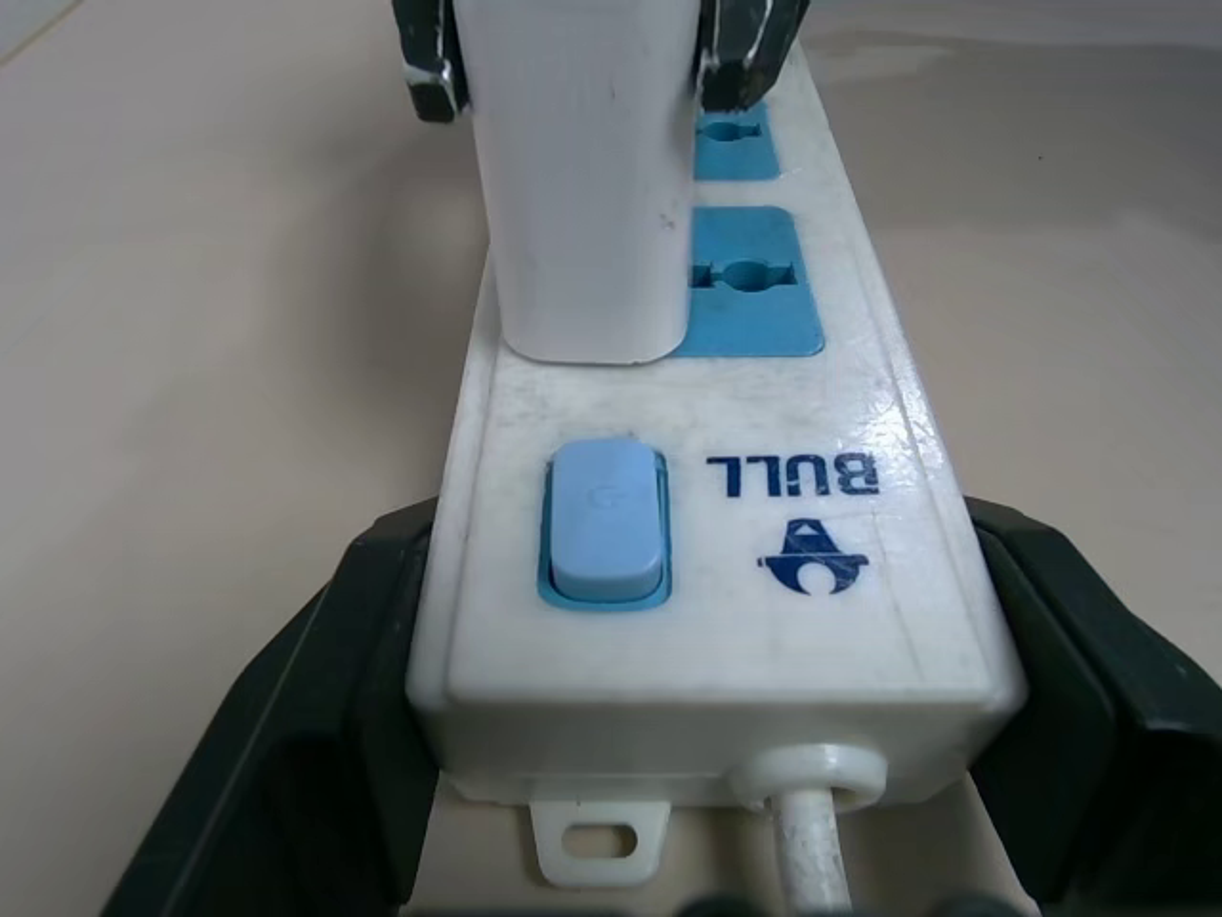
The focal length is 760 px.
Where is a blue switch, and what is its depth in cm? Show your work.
Location: (608, 539)
Edge pixels: (548, 520), (661, 520)
Span in pixels = 661 - 548 = 113 px
Actual span ≈ 1.1 cm
Distance from the camera = focal length × actual span / span in pixels = 760 × 1.1 / 113 = 7.4 cm
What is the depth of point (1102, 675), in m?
0.062
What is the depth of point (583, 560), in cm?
7.0
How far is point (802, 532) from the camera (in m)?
0.076
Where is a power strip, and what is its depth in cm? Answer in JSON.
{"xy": [825, 648], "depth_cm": 6.8}
